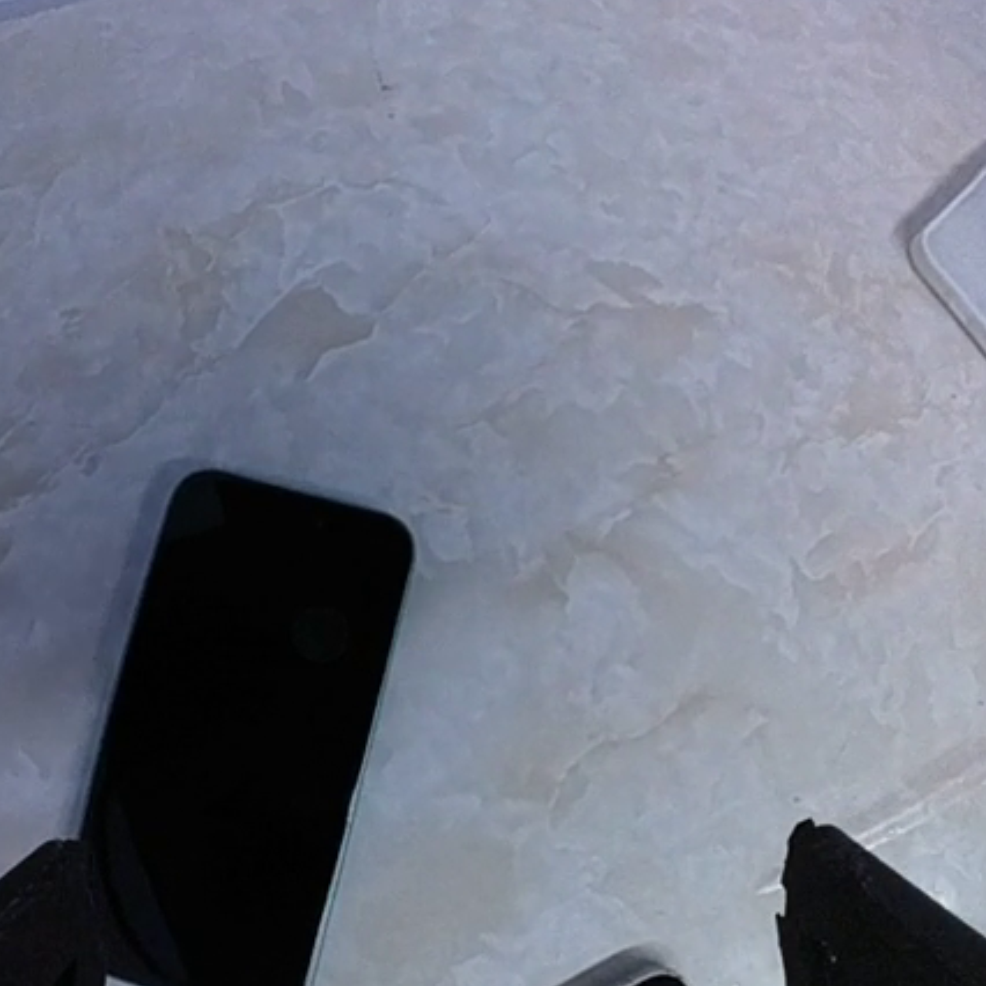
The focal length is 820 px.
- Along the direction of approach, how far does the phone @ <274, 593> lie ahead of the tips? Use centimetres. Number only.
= 12
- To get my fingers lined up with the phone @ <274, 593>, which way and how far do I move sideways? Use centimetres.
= 4 left
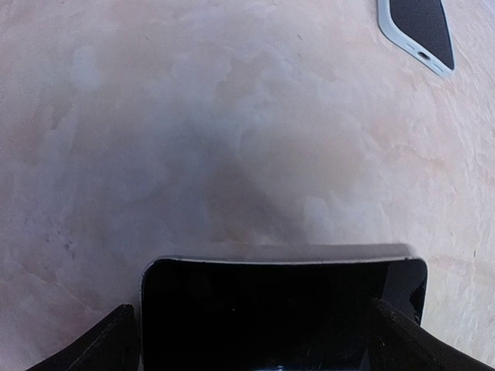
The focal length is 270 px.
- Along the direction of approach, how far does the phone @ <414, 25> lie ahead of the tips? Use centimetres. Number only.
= 12
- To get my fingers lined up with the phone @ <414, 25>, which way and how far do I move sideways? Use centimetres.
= 12 right
